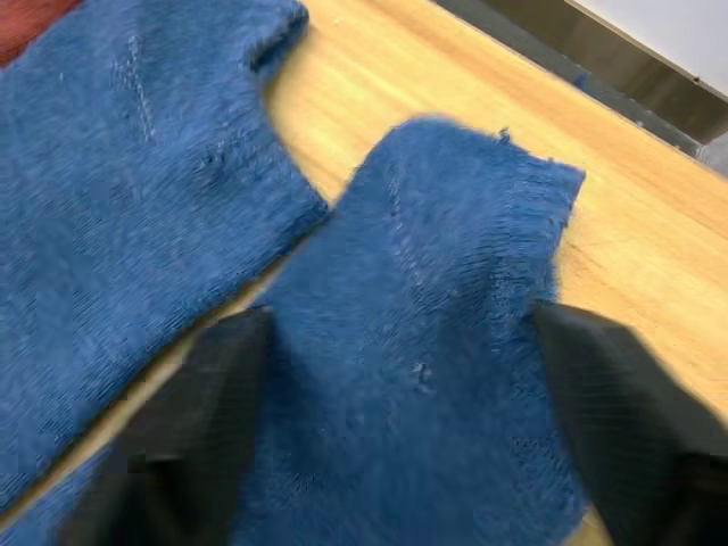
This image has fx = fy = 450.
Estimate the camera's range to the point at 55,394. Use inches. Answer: 4
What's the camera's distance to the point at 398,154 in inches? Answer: 5
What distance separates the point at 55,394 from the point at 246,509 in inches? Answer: 2
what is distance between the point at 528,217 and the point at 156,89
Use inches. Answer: 4
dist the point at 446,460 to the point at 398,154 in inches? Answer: 3
